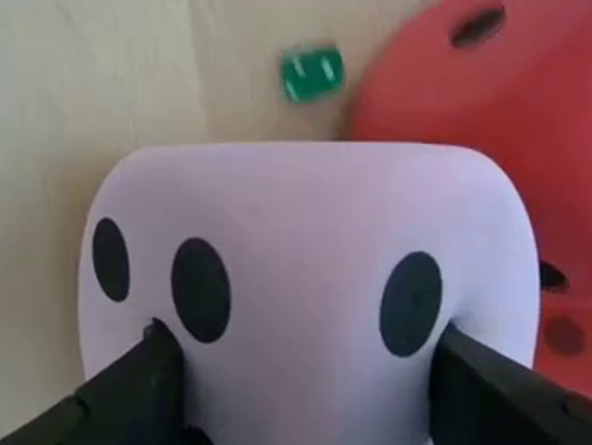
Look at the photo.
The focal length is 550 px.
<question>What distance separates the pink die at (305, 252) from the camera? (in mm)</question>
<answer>Approximately 80 mm.</answer>
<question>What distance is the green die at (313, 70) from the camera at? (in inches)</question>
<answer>That's 6.3 in.</answer>
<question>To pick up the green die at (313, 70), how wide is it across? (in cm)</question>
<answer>That'd be about 1.4 cm.</answer>
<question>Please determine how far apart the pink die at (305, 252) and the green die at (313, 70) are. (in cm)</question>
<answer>Approximately 9.8 cm.</answer>
